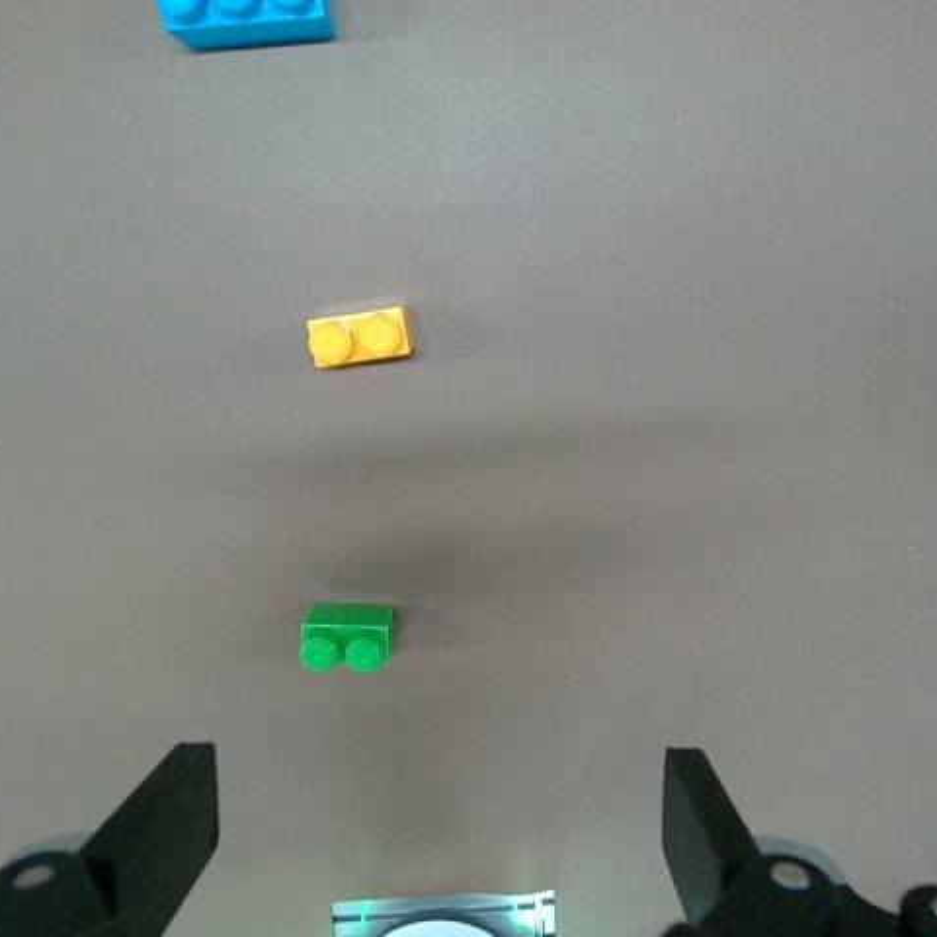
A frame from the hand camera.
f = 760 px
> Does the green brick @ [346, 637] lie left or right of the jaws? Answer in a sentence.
The lateral correction needed for the green brick @ [346, 637] is to the left.
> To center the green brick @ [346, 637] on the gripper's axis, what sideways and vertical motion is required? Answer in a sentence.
The alignment correction needed for the green brick @ [346, 637] in the tool frame is 0.094 m left and 0.084 m down.
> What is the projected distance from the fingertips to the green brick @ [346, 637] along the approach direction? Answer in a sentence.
Along where the gripper points, the separation between its tips and the green brick @ [346, 637] is 0.366 m.
